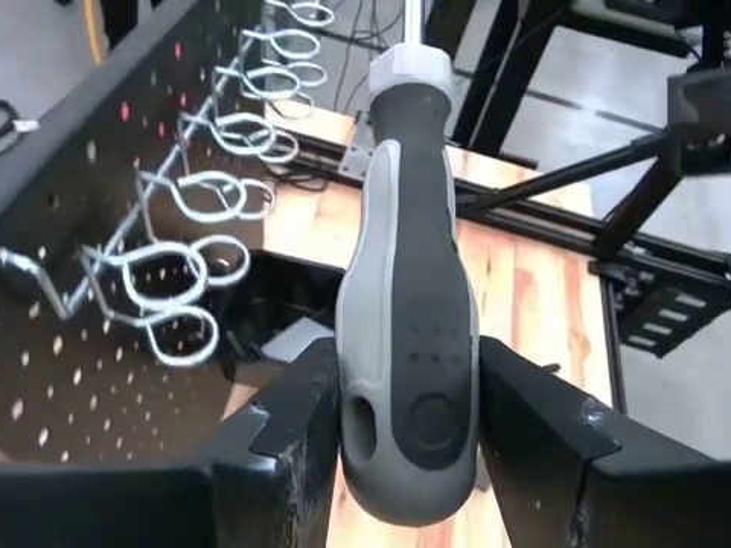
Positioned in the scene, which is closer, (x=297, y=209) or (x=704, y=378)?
(x=297, y=209)

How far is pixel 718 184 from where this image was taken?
8.656ft

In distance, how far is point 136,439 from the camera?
0.277m

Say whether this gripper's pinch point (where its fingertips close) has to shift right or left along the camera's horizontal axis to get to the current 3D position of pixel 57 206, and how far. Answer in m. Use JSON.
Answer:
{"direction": "left", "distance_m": 0.109}

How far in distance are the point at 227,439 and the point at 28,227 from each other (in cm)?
12.4

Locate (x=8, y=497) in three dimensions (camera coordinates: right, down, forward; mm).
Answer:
(-25, 16, 34)

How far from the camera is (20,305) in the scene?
0.152 metres

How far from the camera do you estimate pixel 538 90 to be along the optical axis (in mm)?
2871

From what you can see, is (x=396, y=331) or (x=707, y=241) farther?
(x=707, y=241)

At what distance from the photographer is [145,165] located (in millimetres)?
208

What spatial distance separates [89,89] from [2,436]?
122 mm

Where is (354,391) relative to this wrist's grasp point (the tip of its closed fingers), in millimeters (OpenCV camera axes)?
(-11, 0, -24)

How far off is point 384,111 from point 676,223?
8.827 ft

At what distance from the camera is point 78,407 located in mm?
203

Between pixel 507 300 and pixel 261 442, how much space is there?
28.40 inches

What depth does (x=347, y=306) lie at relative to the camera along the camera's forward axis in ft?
0.306

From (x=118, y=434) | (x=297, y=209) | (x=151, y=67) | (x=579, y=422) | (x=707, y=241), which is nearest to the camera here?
(x=579, y=422)

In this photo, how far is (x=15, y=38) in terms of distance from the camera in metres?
2.376

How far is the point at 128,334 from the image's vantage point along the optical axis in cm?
23.4

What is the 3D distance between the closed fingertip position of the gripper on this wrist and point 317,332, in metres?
0.291

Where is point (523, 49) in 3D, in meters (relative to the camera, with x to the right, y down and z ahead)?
(0.382, -0.544, 1.196)

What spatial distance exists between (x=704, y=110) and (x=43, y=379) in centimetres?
29.1

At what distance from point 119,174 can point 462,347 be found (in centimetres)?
16.1

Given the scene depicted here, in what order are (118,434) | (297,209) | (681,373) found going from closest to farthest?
(118,434) → (297,209) → (681,373)

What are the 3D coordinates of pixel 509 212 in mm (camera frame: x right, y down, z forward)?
(250, -107, 861)

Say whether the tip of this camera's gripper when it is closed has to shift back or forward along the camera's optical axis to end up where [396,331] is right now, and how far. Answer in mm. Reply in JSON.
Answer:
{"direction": "back", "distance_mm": 24}

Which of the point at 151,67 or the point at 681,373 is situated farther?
the point at 681,373
